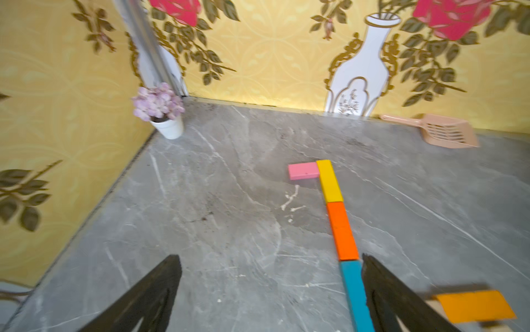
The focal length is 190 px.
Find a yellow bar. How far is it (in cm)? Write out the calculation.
Pixel: (328, 180)
Edges: (323, 160), (334, 202)
Apparent size = sqrt((334 - 323)^2 + (202 - 160)^2) = 43 px
Real size: about 8.7 cm
Distance from the camera = focal length * real size / apparent size = 190 * 8.7 / 43 = 38.4 cm
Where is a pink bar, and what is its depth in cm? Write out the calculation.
Pixel: (301, 171)
Edges: (288, 172), (318, 169)
Apparent size = sqrt((318 - 288)^2 + (172 - 169)^2) = 30 px
Real size: about 6.2 cm
Distance from the camera = focal length * real size / apparent size = 190 * 6.2 / 30 = 39.3 cm
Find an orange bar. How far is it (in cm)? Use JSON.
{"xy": [345, 242], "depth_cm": 29.9}
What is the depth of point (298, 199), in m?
0.361
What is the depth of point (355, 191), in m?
0.366
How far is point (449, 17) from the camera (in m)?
0.345
